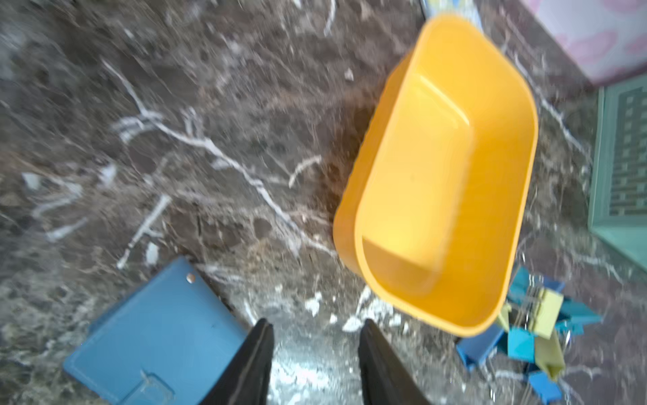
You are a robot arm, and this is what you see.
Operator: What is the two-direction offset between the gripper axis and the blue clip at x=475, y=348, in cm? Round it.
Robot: 17 cm to the right, then 16 cm down
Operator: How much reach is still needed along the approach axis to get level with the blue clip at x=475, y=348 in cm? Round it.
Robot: approximately 9 cm
